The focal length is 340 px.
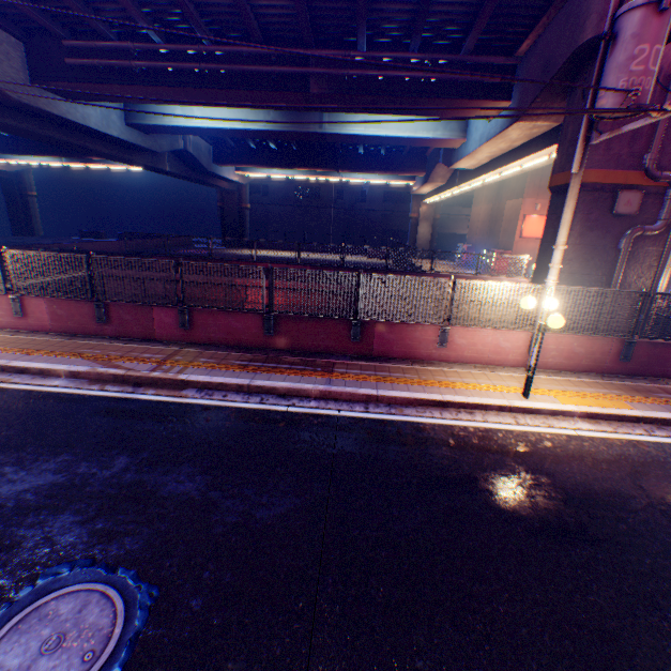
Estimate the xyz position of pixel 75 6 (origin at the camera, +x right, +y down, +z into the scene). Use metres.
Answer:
(-7.90, -9.98, 10.42)

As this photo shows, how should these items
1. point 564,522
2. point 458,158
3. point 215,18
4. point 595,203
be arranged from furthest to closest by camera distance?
point 458,158 > point 215,18 > point 595,203 > point 564,522

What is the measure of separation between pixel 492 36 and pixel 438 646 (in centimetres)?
1520

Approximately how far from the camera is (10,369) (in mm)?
7661

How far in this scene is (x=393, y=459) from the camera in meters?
5.53

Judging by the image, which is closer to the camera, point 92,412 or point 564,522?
point 564,522

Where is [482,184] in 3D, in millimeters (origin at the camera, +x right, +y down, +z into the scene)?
(9296, -9566, 21604)

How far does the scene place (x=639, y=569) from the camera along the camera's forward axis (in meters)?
3.89

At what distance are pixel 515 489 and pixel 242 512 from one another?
12.7ft

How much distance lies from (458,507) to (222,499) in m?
3.18

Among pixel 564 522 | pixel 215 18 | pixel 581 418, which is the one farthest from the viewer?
pixel 215 18

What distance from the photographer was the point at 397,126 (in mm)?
17210

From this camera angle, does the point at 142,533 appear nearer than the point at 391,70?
Yes

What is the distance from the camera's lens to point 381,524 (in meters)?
4.30

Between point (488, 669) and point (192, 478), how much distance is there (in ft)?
13.0

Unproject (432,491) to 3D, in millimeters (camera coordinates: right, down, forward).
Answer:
(1393, 2236, 4898)

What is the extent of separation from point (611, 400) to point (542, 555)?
521 cm

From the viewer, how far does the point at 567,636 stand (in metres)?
3.21

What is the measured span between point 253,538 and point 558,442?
552 cm

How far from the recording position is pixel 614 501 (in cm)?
490

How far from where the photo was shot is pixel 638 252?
30.7 ft

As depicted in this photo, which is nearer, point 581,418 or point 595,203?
point 581,418

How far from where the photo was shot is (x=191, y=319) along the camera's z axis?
9.26 metres
